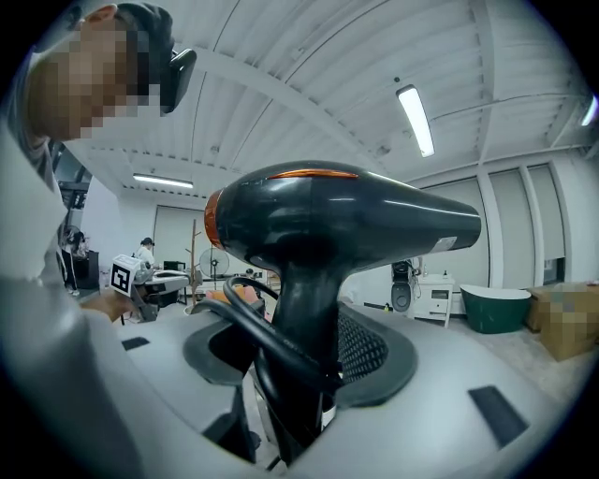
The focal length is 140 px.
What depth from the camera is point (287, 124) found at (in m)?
1.511

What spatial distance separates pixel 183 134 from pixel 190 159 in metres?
0.665

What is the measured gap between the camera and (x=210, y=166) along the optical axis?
2256 millimetres

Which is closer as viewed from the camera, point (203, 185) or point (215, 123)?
point (215, 123)

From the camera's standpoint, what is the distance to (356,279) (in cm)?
305.7

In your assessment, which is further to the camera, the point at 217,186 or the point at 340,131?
the point at 217,186

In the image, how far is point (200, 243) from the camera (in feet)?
12.552

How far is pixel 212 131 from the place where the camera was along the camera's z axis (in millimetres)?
1466

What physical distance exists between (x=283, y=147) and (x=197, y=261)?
397.7 cm

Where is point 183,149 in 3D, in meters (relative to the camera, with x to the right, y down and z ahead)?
(-1.859, -1.392, 1.666)

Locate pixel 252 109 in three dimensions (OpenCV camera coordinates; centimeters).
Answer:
(-54.3, -143.2, 124.0)

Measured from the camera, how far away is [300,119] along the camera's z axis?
4.685 feet

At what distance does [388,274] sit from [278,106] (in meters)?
3.492

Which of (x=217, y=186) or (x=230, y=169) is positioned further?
(x=217, y=186)

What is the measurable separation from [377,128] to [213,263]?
4.486 m

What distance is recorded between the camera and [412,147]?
1.680 metres

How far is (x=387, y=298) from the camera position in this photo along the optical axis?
8.749 feet
